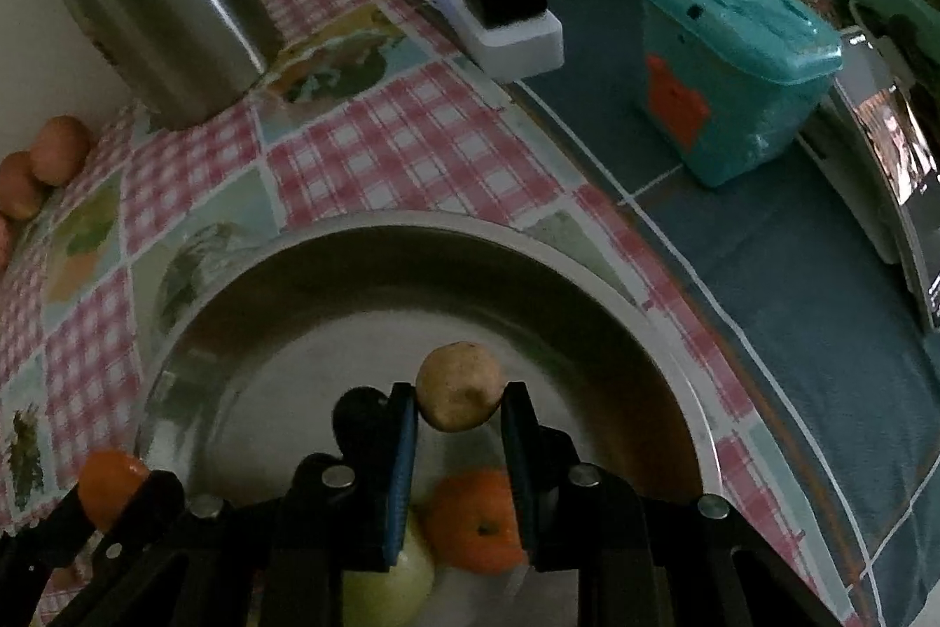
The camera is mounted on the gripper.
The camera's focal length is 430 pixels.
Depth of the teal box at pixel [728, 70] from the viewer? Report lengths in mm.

About 121 millimetres.

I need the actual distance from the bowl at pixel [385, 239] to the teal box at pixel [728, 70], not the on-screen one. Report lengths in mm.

About 149 millimetres.

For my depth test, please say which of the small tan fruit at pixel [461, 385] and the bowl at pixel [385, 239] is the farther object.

The bowl.

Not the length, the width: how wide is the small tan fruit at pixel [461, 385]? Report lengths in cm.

About 2.4 centimetres.

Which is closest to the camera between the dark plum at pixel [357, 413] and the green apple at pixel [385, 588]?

The green apple.

